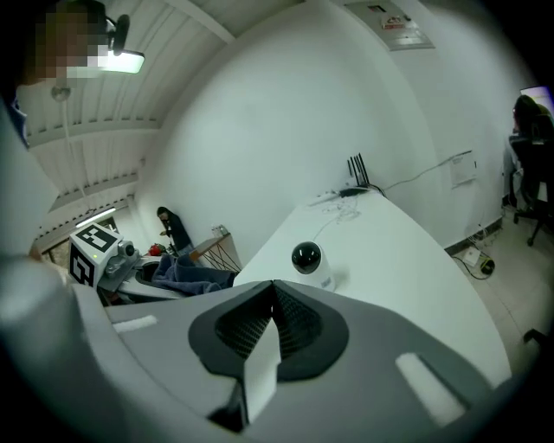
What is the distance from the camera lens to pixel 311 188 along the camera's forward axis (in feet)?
3.438

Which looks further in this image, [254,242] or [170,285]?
[254,242]

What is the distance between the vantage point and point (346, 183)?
2.384 feet

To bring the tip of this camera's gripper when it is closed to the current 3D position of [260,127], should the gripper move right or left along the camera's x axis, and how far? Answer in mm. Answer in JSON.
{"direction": "left", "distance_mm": 122}

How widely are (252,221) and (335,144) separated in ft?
3.476

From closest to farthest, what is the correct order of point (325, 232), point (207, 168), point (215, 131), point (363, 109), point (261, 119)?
1. point (325, 232)
2. point (363, 109)
3. point (261, 119)
4. point (215, 131)
5. point (207, 168)

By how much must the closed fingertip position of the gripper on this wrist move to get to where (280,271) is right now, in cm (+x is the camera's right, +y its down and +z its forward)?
(2.2, 11.0, 26.4)

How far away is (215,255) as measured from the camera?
1812 mm

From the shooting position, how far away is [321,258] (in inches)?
8.56

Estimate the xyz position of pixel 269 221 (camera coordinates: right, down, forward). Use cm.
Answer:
(-6.2, 5.4, 130.0)

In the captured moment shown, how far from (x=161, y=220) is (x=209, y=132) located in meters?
1.720

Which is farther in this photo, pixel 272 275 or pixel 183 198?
pixel 183 198

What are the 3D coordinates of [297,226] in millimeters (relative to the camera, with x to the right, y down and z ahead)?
(113, 51, 674)

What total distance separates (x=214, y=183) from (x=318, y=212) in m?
1.225

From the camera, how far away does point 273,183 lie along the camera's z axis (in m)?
1.149

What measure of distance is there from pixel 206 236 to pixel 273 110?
1776 millimetres

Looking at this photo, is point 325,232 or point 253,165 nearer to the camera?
point 325,232

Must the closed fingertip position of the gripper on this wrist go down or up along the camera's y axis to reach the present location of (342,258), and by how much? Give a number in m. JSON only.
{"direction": "down", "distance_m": 0.053}

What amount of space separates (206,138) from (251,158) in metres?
0.657

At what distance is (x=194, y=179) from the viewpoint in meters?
1.501

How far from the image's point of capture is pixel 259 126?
101.0cm

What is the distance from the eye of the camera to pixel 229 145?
3.838 ft

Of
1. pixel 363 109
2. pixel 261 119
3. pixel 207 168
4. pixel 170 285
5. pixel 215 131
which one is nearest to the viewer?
pixel 170 285

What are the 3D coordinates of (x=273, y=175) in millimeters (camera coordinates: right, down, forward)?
(-16, -366, 1122)

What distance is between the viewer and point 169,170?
1.663 meters

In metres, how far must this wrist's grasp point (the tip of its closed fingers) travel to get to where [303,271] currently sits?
0.134

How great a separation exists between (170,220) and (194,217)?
0.542 meters
